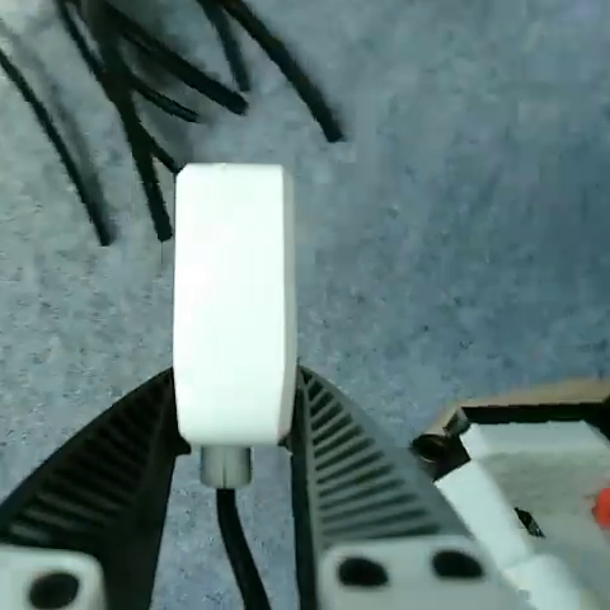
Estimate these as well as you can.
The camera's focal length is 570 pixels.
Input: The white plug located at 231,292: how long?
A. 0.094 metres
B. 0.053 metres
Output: B. 0.053 metres
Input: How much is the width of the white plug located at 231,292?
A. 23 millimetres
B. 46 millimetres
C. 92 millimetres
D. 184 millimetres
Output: A. 23 millimetres
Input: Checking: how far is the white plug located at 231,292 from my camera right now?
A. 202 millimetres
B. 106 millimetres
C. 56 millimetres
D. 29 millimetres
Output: B. 106 millimetres
